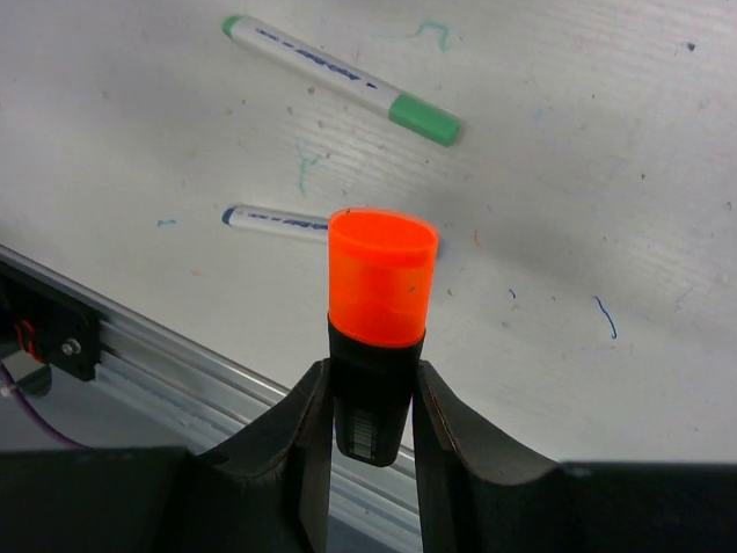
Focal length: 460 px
The distance between the lens and the spot at column 385, row 29 is 203 mm.
The spot at column 155, row 89 lies at roughly 258 mm from the camera.
Measured from the camera, the farther of the spot at column 287, row 194 and the spot at column 542, row 89 is the spot at column 287, row 194.
